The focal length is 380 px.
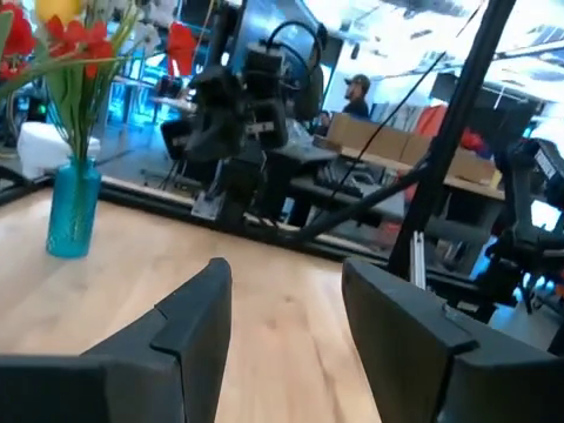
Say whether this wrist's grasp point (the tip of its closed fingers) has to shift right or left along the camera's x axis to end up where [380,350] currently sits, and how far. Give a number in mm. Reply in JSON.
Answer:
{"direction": "right", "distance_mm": 20}

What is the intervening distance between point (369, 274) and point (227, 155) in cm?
42.0

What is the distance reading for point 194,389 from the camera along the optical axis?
0.065 metres

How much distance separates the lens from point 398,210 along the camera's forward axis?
1.142m

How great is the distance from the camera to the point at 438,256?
265.4 centimetres

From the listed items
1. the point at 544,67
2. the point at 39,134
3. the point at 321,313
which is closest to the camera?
the point at 321,313

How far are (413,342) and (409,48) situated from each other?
536.5 centimetres

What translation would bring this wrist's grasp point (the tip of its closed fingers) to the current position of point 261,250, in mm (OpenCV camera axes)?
(-42, 55, 615)

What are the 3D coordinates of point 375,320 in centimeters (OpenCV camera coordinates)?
(2.0, 2.4, 8.6)

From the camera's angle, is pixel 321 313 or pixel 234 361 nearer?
pixel 234 361

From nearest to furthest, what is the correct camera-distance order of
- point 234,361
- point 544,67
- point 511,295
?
1. point 234,361
2. point 511,295
3. point 544,67

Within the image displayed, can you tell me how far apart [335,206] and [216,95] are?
30.27 inches

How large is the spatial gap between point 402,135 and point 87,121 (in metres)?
2.279

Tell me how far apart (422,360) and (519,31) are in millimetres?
5791

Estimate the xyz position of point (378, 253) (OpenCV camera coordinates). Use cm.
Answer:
(21.4, 9.4, 86.9)

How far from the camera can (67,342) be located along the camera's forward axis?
0.336 meters

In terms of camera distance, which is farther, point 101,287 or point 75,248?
point 75,248

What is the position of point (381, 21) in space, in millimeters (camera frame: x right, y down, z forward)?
(1201, -2315, 4756)

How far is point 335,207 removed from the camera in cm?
120.6

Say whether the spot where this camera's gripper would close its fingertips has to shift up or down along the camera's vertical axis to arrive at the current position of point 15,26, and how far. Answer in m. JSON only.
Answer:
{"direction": "up", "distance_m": 0.136}

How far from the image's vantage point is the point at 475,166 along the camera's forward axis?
97.98 inches

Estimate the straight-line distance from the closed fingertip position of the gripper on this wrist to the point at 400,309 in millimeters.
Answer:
41

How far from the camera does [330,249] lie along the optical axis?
803 millimetres

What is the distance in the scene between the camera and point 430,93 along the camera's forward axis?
3.448 meters

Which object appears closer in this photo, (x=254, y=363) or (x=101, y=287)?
(x=254, y=363)

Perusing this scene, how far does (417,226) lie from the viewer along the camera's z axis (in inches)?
31.06

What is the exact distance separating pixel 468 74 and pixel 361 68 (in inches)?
179.39
